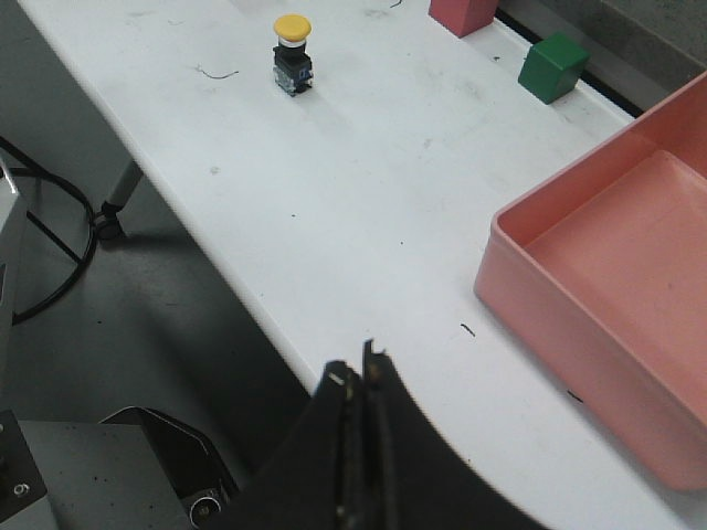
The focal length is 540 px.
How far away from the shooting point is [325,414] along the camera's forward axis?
88 mm

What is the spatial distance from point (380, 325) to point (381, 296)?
27 millimetres

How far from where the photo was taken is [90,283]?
126.1 cm

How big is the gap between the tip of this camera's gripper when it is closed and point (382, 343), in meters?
0.34

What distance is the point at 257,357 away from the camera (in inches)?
46.82

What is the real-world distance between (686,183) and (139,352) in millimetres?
1050

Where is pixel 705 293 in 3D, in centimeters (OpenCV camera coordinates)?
(31.8, 3.7, 49.2)

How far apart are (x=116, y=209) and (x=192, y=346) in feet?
1.26

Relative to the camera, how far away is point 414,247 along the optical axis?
1.658ft

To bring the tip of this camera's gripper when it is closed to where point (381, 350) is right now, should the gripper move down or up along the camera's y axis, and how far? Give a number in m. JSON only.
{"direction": "down", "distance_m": 0.049}

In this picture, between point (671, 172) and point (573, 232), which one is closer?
point (573, 232)

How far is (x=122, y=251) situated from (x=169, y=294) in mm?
173

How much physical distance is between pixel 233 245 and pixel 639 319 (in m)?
0.36

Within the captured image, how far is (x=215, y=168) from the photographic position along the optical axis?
538mm

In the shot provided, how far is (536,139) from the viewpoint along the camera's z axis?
590 millimetres

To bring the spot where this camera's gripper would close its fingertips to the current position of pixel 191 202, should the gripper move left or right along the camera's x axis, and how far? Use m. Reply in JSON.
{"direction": "left", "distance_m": 0.152}

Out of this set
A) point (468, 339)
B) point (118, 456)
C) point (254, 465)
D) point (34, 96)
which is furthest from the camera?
point (34, 96)

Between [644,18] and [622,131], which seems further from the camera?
[644,18]

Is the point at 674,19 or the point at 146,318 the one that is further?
the point at 146,318

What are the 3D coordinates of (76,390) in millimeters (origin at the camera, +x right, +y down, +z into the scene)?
(-563, 284, 1130)

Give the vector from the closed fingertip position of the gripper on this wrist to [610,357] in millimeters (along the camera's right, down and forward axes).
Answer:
(173, 39, 254)

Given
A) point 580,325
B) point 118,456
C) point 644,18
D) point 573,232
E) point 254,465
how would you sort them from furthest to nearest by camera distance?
point 254,465, point 118,456, point 644,18, point 573,232, point 580,325

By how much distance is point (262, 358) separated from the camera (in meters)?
1.19

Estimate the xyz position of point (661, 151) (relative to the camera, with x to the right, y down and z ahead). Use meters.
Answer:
(0.328, -0.106, 0.580)

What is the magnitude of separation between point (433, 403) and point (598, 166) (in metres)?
0.25

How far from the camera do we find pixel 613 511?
0.39m

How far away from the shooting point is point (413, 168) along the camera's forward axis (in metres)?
0.56
